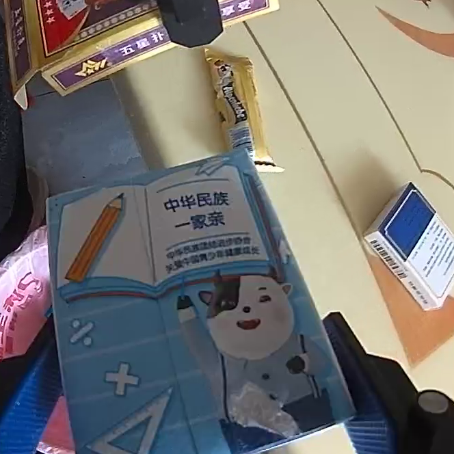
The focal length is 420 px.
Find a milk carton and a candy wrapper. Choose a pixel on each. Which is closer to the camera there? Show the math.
Milk carton: at (194, 331), depth ≈ 9.3 cm
Candy wrapper: at (238, 98), depth ≈ 29.6 cm
Compare the depths: 9.3 < 29.6
Closer: milk carton
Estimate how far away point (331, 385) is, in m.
0.083
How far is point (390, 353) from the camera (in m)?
0.285
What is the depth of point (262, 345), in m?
0.090
